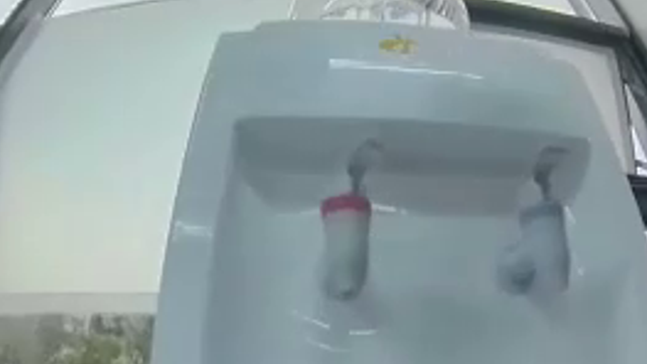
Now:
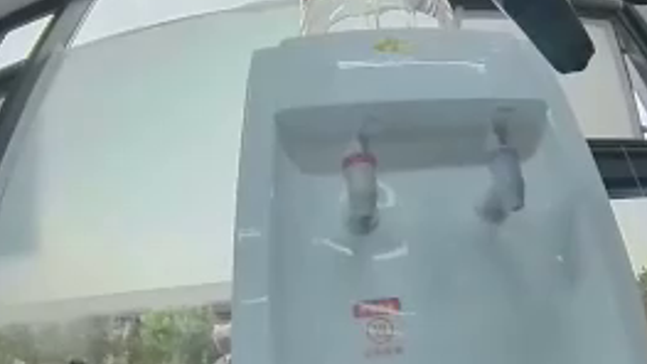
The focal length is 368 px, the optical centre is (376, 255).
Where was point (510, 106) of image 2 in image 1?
[545, 142]
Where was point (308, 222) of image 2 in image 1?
[266, 275]
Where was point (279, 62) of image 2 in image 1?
[251, 49]
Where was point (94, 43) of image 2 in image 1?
[75, 14]
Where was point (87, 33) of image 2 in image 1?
[70, 4]
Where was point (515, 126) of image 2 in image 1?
[547, 167]
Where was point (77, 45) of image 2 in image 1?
[57, 15]
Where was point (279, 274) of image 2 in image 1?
[217, 354]
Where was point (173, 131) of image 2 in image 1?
[145, 118]
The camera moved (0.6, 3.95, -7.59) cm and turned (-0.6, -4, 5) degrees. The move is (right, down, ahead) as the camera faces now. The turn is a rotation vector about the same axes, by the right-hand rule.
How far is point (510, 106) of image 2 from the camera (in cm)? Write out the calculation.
Same point in image 1: (545, 142)
Lens distortion: too large to triangulate
Depth by eye ≈ 29.8 cm
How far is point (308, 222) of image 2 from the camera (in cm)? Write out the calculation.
Same point in image 1: (266, 275)
Lens distortion: small
Corrected for the turn = (266, 275) rotated by (0.6, 4, -5) degrees = (295, 279)
Shift in y = 279 − 222 = 57 px
Pixels from centre = 279 − 255 = 24 px
Depth = (focal length × move down − pixels from centre × move ahead) ÷ shift = (368 × 3.95 − 24 × (-7.59)) ÷ 57 = (1453.6 − (-182.16)) ÷ 57 = 1635.76 ÷ 57 = 28.7 cm
